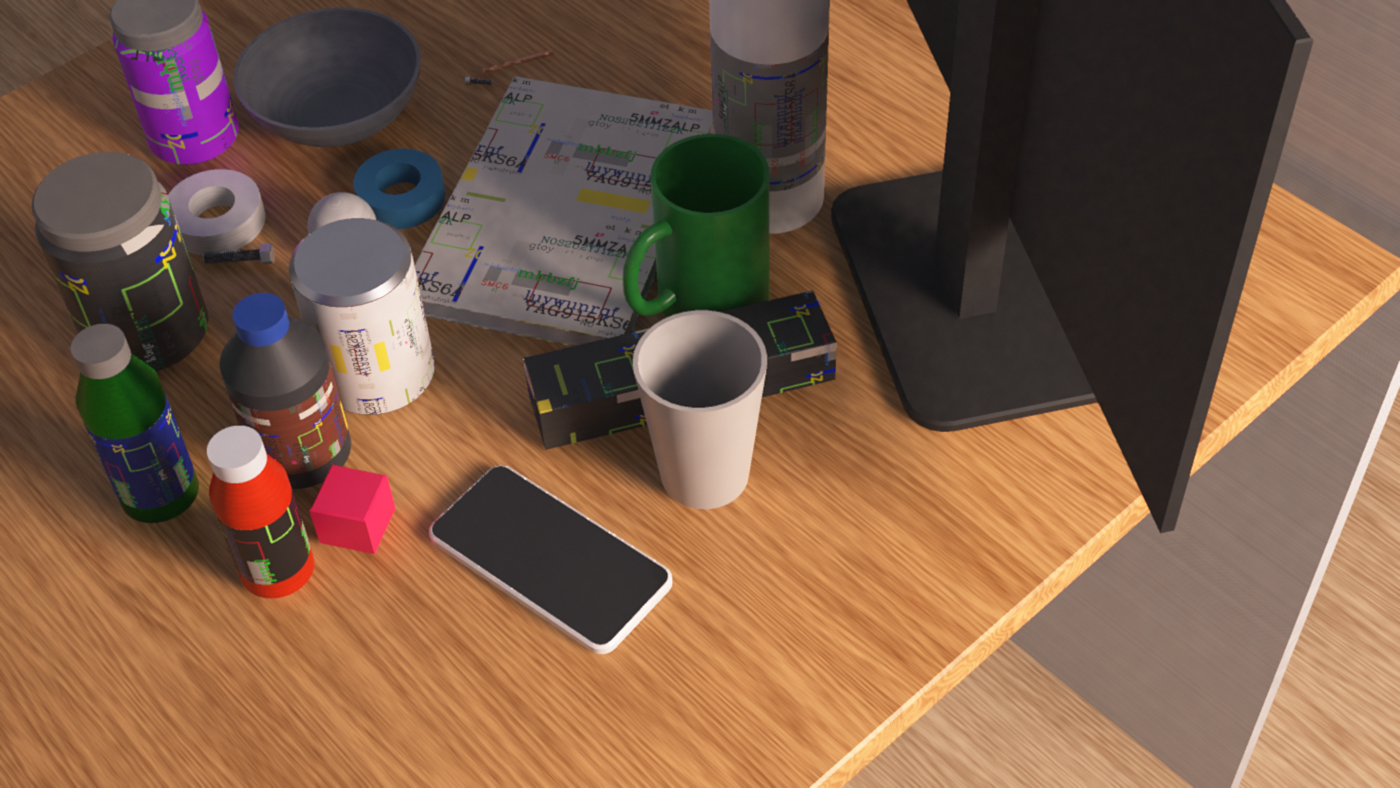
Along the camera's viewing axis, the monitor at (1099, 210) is 1.00 metres out.
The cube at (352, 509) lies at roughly 1.10 metres from the camera.
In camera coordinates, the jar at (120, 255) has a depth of 1.13 metres.
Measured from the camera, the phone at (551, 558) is 1.11 metres away.
